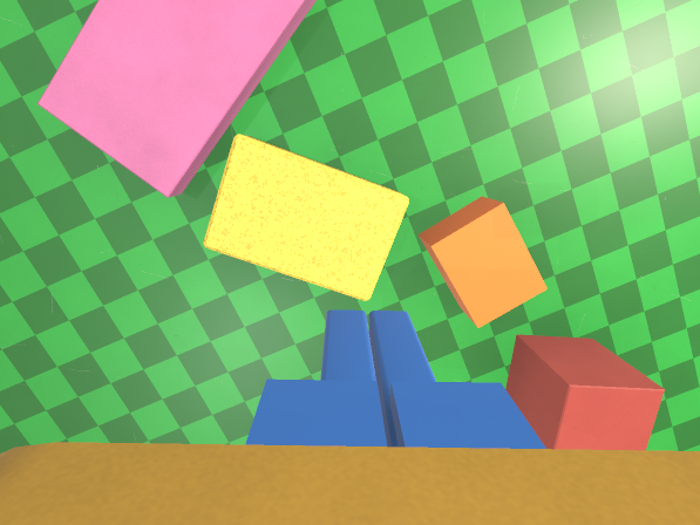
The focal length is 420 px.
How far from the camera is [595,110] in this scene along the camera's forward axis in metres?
0.245

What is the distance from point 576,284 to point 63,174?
12.51 inches

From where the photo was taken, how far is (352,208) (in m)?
0.220

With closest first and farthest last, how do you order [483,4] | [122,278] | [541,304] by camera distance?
[483,4] → [122,278] → [541,304]

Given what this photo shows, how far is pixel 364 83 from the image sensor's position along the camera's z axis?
0.233m

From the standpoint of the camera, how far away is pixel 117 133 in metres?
0.209

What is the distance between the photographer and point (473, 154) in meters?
0.247

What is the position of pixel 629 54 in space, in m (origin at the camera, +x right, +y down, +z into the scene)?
(0.156, -0.117, 0.238)

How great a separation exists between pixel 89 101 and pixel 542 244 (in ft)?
0.869

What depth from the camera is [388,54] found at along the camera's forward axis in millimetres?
230

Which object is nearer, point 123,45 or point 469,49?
point 123,45

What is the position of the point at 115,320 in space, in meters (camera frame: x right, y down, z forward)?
(-0.148, 0.036, 0.260)

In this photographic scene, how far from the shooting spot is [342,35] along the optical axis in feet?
0.742

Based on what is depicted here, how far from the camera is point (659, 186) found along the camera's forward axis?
10.19 inches

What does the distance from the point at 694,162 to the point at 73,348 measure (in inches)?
15.79

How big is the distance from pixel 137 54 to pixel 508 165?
8.15 inches
